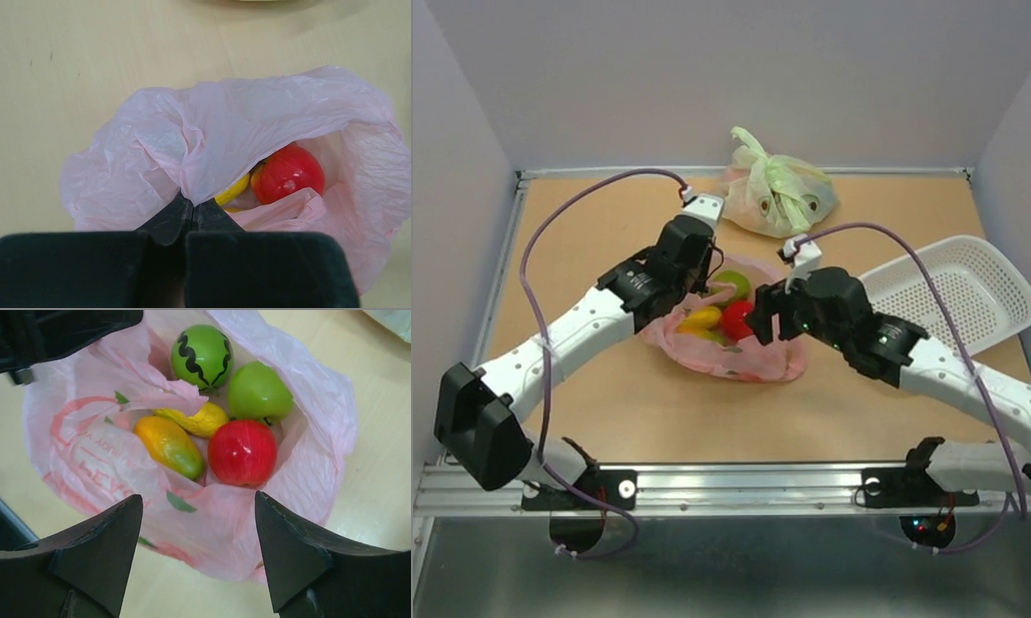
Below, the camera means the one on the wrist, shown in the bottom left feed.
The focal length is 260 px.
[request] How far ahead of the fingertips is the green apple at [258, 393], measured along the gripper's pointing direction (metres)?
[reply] Approximately 0.167 metres
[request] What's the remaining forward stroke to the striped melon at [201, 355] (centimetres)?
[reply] Approximately 20.6 centimetres
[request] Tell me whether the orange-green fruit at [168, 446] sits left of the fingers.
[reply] Yes
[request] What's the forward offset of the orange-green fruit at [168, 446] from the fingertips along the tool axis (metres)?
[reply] Approximately 0.122 metres
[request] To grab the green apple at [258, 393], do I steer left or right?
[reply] Right
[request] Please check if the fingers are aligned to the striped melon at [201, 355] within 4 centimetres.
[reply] Yes
